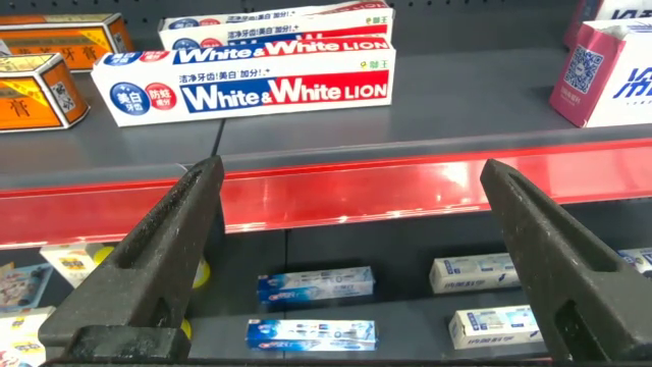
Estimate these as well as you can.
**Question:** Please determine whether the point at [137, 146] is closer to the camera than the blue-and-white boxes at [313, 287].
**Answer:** yes

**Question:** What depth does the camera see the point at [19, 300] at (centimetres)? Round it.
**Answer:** It's about 63 centimetres away.

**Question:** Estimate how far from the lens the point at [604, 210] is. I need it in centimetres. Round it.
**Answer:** Maybe 71 centimetres.

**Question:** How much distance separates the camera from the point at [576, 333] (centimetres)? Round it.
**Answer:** It's 8 centimetres away.

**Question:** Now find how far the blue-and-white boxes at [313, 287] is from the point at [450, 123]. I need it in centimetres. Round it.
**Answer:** Around 43 centimetres.

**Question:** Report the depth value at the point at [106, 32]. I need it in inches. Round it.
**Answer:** It's about 12 inches away.

